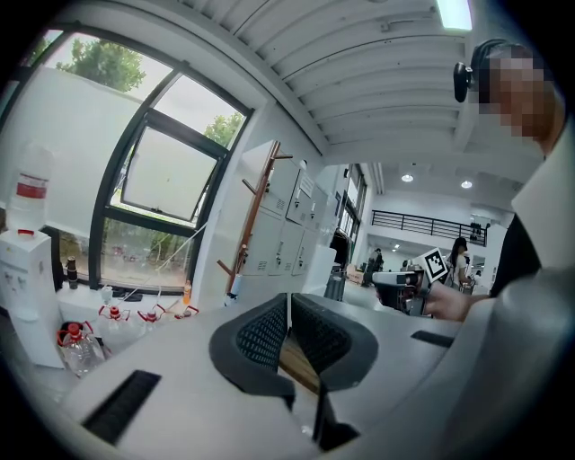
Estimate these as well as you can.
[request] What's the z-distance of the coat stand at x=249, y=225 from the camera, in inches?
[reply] 24.6 inches.
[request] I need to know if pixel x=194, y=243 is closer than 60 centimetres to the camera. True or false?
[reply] False.
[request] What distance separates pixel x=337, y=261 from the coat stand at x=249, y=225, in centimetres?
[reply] 271.1 centimetres.
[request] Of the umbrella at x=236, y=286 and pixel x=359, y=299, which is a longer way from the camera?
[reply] Pixel x=359, y=299.
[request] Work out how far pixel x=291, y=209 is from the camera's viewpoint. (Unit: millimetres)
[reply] 1068 millimetres.
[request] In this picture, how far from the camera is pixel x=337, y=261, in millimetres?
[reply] 2897 millimetres.
